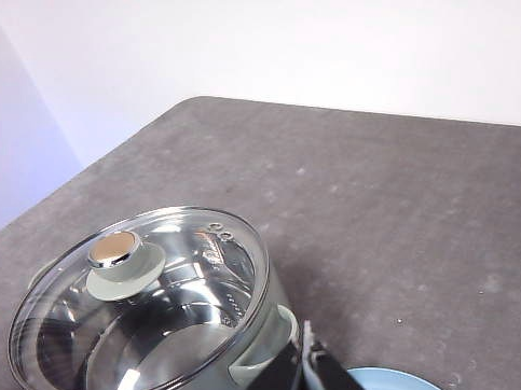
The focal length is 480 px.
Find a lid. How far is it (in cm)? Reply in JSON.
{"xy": [155, 295], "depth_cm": 51.9}
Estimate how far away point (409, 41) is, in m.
0.768
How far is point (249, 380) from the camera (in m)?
0.389
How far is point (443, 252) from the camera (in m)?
0.589
